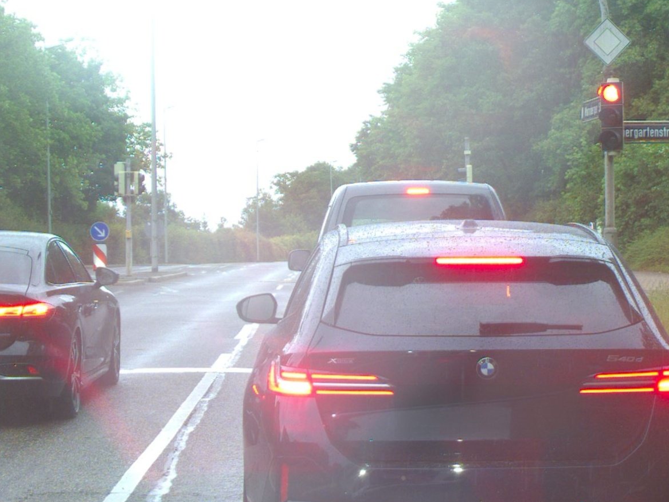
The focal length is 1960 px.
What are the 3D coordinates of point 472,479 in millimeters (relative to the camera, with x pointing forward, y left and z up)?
(7277, -513, -840)

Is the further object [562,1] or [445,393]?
[562,1]

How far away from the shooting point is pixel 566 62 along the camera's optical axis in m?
68.9

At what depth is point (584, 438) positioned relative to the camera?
23.8 ft

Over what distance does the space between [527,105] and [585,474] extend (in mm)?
61192

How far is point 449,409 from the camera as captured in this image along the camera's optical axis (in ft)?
23.9

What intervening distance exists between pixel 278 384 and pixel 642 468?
1.40m

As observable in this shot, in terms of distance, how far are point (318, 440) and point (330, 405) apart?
0.49 ft

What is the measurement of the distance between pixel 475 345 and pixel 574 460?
561 millimetres

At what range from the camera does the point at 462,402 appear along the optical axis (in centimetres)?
730

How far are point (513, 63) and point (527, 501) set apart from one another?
62715 mm

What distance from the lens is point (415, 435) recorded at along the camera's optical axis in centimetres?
730

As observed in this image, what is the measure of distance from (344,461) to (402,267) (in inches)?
29.6

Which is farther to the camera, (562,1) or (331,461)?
(562,1)

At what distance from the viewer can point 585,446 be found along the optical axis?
23.8 feet

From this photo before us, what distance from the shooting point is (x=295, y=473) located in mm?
7360

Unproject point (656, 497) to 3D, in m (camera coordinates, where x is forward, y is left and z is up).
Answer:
(7.28, -1.20, -0.91)

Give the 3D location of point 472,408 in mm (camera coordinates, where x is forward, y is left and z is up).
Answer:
(7352, -516, -587)

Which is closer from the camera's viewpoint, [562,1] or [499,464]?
[499,464]

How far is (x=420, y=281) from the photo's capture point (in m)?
7.43

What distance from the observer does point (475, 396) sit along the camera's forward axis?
7.35 metres
